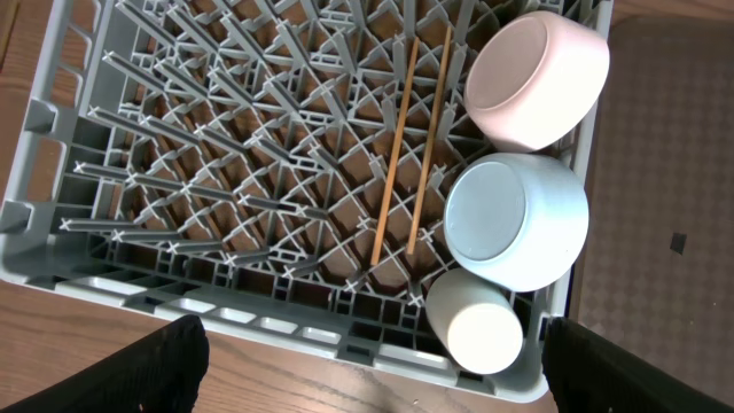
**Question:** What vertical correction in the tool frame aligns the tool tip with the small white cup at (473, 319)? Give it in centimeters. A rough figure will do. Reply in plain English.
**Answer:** It's 13 cm down.

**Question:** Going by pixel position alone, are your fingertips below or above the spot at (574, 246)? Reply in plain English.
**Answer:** The fingertips appear below the spot at (574, 246) in the image.

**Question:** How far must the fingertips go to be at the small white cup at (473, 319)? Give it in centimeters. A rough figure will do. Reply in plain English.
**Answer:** Approximately 21 cm.

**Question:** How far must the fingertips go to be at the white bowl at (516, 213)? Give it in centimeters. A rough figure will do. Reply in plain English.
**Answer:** Approximately 21 cm.

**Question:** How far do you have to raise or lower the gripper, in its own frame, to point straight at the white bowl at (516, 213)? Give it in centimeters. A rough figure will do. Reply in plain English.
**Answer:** Move 5 cm down.

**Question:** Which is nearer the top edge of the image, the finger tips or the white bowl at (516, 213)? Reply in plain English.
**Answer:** The white bowl at (516, 213) is nearer the top of the image than the finger tips.

